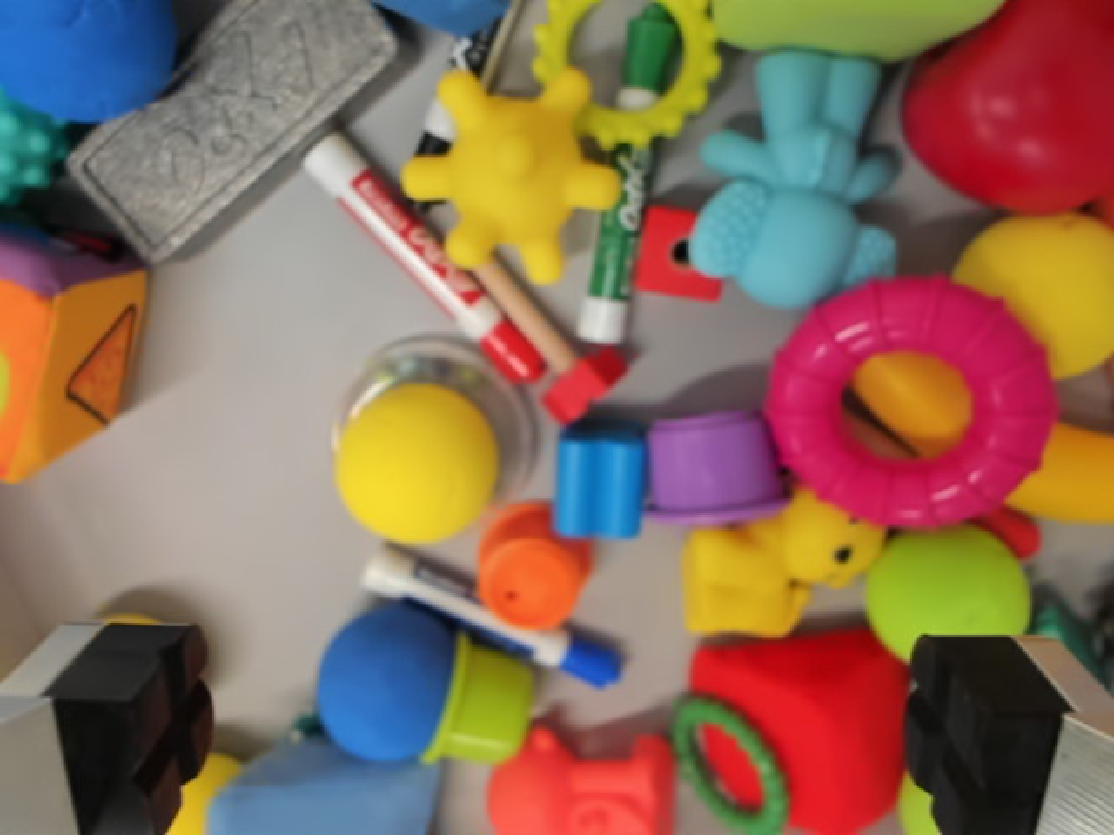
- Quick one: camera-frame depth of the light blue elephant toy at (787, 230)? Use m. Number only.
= 0.309
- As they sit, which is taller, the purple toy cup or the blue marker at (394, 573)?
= purple toy cup
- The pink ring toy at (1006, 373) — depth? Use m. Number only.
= 0.294
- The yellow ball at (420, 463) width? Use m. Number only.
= 0.061
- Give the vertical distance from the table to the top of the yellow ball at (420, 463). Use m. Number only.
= 0.063
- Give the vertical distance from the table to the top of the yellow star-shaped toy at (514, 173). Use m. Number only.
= 0.063
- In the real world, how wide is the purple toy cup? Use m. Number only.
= 0.049
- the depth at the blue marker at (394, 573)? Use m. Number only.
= 0.379
